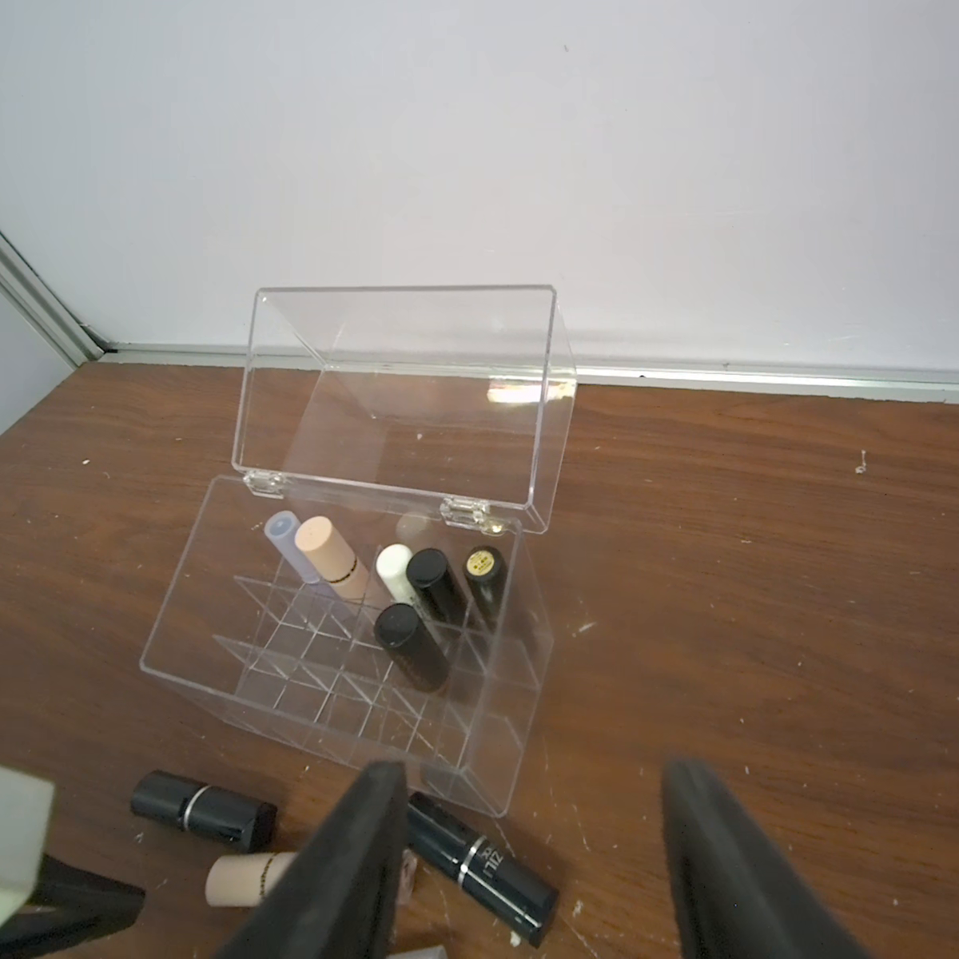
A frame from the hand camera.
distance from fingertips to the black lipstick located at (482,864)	0.171 m
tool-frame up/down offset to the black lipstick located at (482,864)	down 0.153 m
